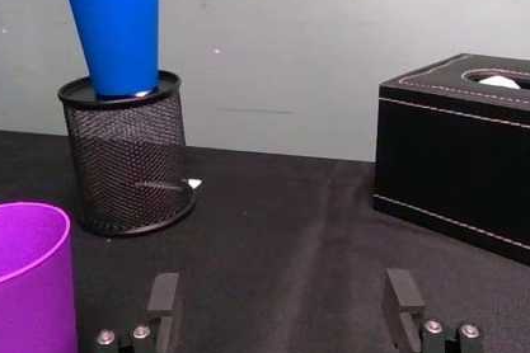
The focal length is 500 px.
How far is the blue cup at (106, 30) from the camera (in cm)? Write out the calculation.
Physical span ~ 5.0 cm
Edge pixels: (78, 30), (156, 30)
Apparent span = 156 - 78 = 78 px
Distance = focal length * physical span / apparent span = 500 * 5.0 / 78 = 32.1 cm
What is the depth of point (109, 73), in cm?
33.0
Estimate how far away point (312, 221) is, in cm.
35.7
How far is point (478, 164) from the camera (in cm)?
30.3
